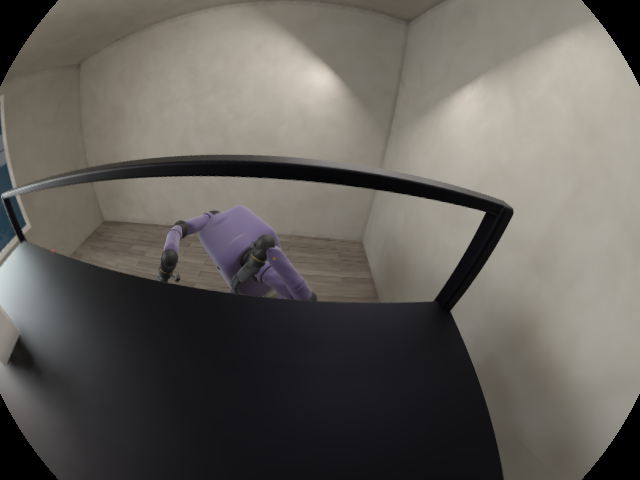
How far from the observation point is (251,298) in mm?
326

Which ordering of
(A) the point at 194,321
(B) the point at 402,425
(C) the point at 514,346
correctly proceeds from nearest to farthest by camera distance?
(B) the point at 402,425
(A) the point at 194,321
(C) the point at 514,346

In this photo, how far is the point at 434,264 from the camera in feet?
4.270

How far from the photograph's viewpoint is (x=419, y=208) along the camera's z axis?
1.553m

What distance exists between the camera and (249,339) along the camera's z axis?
0.877ft

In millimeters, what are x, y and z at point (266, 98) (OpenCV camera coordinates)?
(-575, -1520, 1902)

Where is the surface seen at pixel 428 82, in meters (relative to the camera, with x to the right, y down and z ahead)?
(0.900, -1.306, 1.275)

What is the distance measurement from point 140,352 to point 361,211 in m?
2.760

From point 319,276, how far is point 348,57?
2.457 meters

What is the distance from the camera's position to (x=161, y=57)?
136.6 cm

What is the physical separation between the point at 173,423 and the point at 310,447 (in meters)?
0.165

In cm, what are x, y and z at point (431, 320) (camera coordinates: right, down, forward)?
(19.8, 14.3, 32.5)

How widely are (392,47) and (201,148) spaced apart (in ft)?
8.206

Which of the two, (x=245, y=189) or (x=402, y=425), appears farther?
(x=245, y=189)

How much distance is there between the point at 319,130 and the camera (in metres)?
2.152

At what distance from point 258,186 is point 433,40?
97.64 inches

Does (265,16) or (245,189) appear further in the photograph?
(245,189)

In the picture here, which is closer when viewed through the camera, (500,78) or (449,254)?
(500,78)

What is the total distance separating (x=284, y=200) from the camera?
265.8 cm

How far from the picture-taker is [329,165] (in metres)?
0.203

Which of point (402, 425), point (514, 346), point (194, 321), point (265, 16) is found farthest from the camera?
point (265, 16)

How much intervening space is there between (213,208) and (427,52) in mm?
3069

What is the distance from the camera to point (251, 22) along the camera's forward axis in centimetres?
132.9
